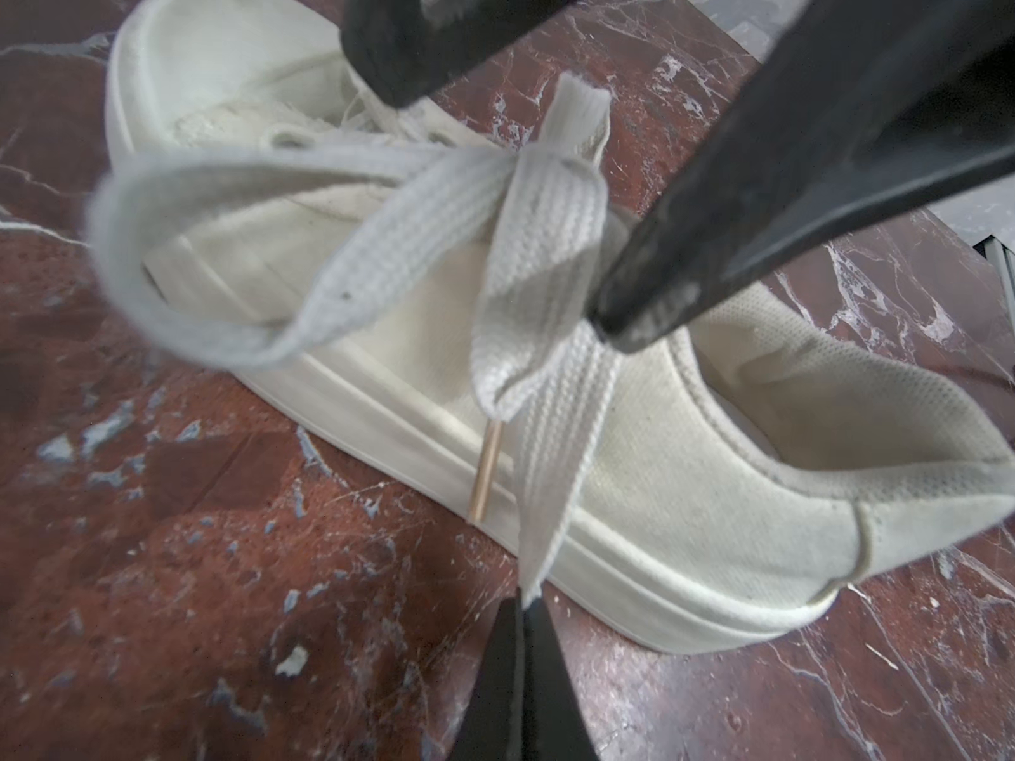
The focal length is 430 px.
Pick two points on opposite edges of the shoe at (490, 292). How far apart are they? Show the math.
True size ≈ 20.6 cm
Opposite edges: (118, 37), (890, 567)
Size in pixels = √((890 - 118)² + (567 - 37)²) = 936 px
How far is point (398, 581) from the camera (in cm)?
11.6
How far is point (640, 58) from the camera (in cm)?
34.8
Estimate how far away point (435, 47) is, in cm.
7.5
